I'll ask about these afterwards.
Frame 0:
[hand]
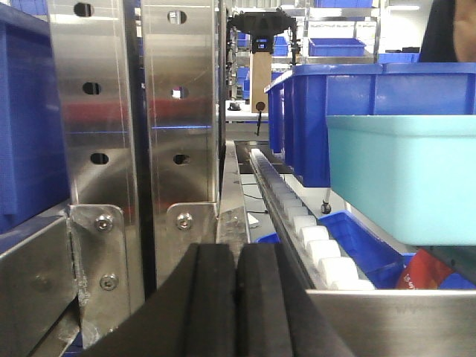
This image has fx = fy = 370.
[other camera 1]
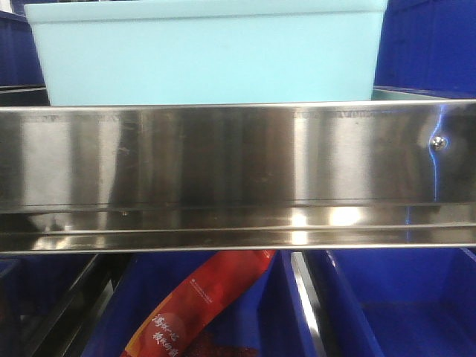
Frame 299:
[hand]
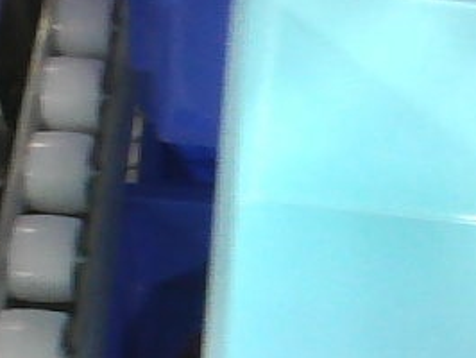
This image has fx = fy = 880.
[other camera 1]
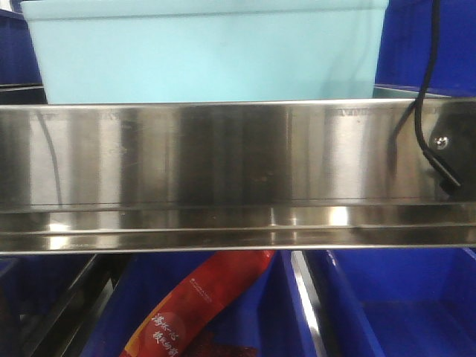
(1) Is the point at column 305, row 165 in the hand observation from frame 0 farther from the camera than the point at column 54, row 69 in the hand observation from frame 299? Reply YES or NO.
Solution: YES
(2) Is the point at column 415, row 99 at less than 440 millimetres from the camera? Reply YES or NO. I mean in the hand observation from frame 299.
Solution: YES
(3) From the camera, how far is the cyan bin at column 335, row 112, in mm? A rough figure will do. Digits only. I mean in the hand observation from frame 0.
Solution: 497
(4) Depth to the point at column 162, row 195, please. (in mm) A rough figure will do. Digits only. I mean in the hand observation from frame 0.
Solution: 273
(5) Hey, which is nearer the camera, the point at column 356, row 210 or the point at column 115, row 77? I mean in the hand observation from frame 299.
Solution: point at column 356, row 210
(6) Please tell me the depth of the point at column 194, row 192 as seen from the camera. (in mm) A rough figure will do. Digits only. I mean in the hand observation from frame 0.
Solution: 277
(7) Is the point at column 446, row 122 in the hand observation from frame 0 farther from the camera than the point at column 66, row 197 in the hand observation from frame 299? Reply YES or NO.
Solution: NO
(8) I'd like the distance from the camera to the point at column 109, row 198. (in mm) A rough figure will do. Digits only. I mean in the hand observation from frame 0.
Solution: 267
